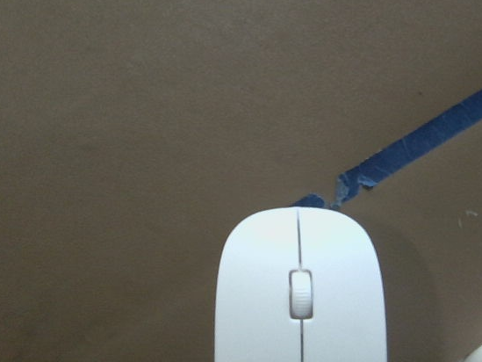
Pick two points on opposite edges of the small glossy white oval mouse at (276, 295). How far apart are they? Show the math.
True size ~ 5.5 cm
Edge pixels: (216, 295), (383, 295)
Size in pixels = 383 - 216 = 167 px
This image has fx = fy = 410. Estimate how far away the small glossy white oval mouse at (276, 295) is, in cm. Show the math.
Distance = focal length * true size / size in pixels = 410 * 5.5 / 167 = 13.5 cm
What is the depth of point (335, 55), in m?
0.15
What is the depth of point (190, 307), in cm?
15.6
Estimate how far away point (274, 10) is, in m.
0.15
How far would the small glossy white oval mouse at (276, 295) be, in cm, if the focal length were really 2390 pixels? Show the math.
Distance = focal length * true size / size in pixels = 2390 * 5.5 / 167 = 78.7 cm
